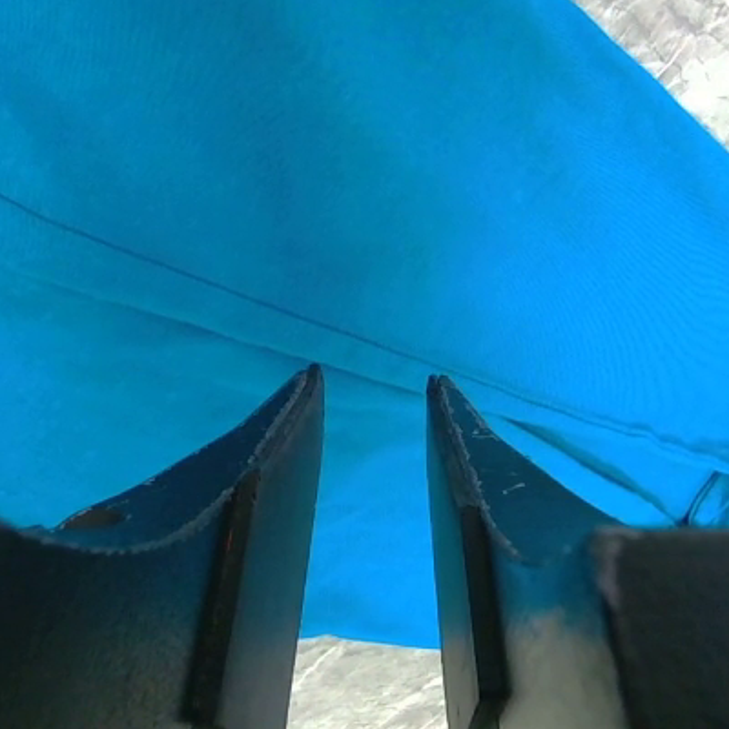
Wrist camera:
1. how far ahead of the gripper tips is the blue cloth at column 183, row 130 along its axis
Something like 46mm.
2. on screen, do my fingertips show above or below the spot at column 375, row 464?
In the photo, the fingertips are above the spot at column 375, row 464.
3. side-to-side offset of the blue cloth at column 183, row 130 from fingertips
43mm to the left, more or less.
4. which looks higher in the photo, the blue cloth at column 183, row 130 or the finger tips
In the photo, the blue cloth at column 183, row 130 appears higher than the finger tips.
